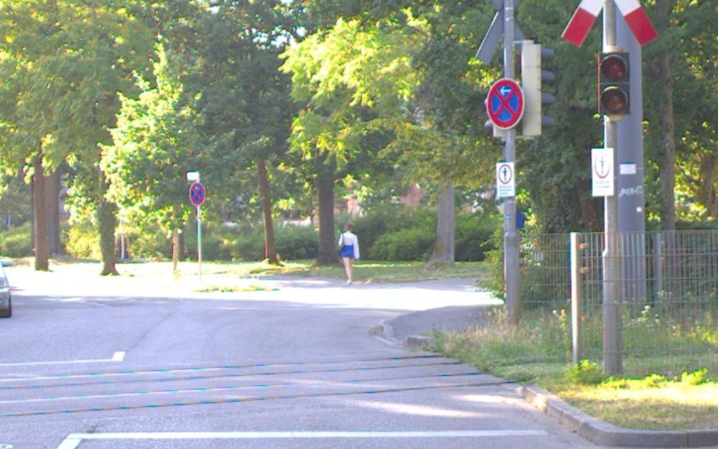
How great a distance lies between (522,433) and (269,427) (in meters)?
2.02

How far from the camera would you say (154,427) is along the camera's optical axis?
21.7m

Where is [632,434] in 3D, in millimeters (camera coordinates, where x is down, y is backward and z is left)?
(1382, -19296, -1820)

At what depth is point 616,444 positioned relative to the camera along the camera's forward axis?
19307 mm

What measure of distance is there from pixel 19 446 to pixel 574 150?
22514 mm

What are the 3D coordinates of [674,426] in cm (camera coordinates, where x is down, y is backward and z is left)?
(135, -1955, -213)

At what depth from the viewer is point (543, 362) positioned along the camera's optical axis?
28.5 meters

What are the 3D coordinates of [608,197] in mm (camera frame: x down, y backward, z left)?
(-391, -41537, -3571)

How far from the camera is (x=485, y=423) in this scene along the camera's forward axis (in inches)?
862

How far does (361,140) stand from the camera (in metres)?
78.8

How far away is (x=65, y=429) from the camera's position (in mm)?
21509

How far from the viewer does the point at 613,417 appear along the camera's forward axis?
20896mm

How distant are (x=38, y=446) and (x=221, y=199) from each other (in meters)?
54.7

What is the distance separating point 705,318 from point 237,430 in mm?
15535

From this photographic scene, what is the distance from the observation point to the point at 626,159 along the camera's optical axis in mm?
41235

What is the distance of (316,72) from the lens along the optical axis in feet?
261
